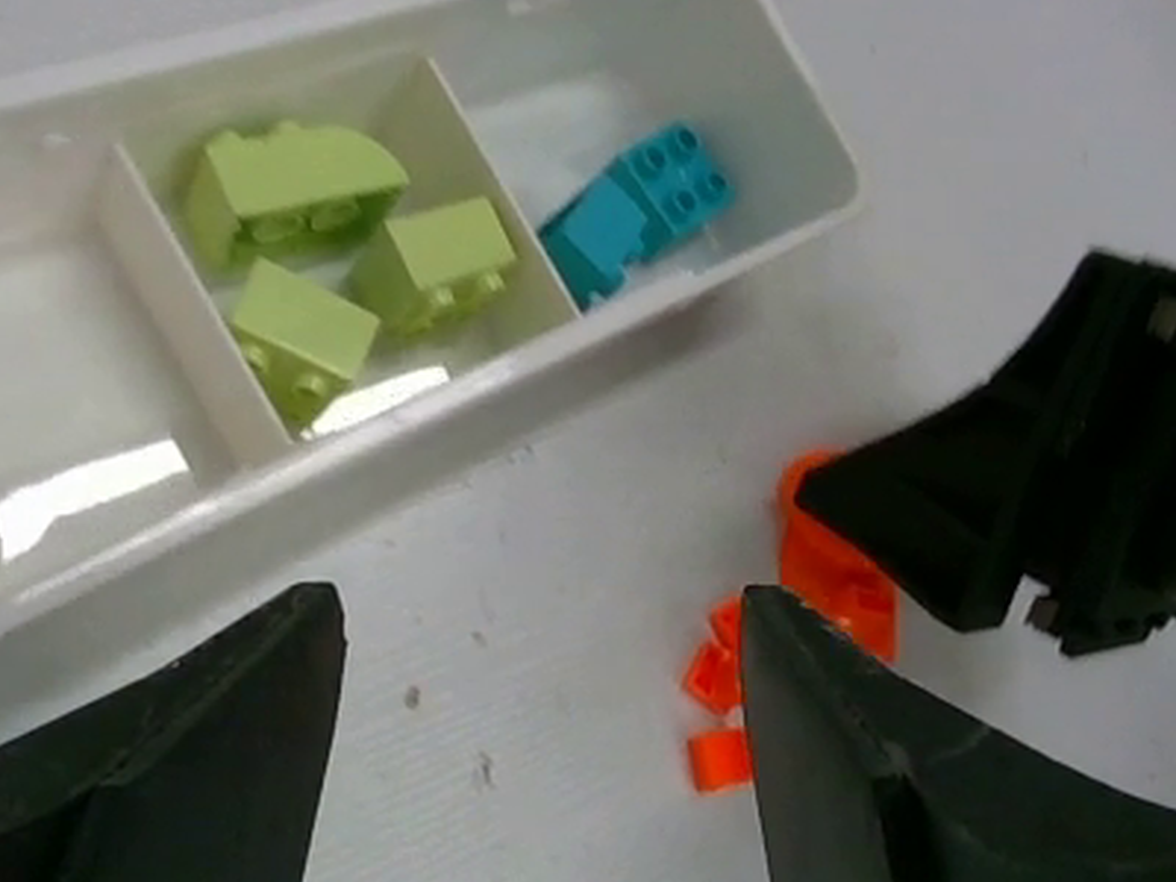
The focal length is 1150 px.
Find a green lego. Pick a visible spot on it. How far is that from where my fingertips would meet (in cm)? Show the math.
Where the fingertips would meet: pixel (555, 609), depth ≈ 14.9 cm
Green lego: pixel (295, 186), depth ≈ 27.7 cm
Ahead = object depth − fingertip depth = 27.7 − 14.9 = 12.8 cm
Right of the fingertips ≈ -6.8 cm
Down from the fingertips ≈ -8.8 cm
Straight-line distance = √(ahead² + right² + down²) = √(12.8² + (-6.8)² + (-8.8)²) = 17.0 cm
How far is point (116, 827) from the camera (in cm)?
7.8
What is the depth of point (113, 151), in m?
0.254
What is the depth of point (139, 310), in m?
0.284
